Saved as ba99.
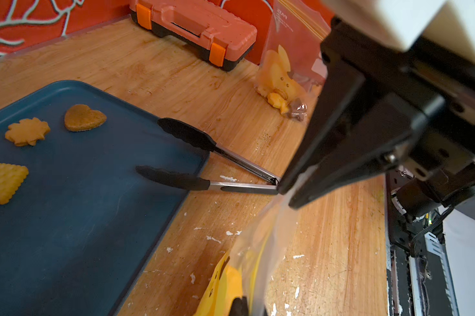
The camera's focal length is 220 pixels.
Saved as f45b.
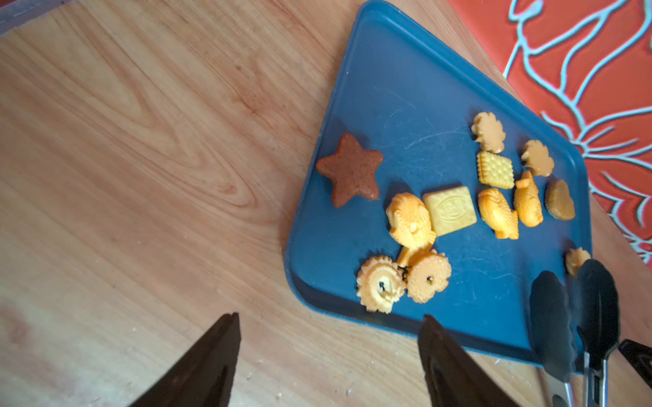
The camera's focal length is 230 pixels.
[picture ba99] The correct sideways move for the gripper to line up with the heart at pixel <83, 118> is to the left.
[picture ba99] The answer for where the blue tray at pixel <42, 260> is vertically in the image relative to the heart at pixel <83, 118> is down.
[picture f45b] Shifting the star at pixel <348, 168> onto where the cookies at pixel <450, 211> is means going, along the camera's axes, 9.6cm right, 3.1cm down and 4.1cm forward.
